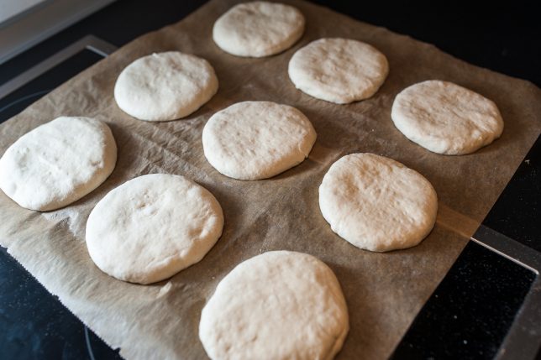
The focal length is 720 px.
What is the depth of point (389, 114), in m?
0.566
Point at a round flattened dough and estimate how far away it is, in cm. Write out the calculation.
Location: (152, 227)
Edges: (86, 246), (219, 207)
Span in pixels = sqrt((219 - 86)^2 + (246 - 207)^2) = 139 px
Physical span: about 9.3 cm
Distance = focal length * physical span / span in pixels = 720 * 9.3 / 139 = 48.2 cm
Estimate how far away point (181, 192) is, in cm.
50.3
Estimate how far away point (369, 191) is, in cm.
50.1
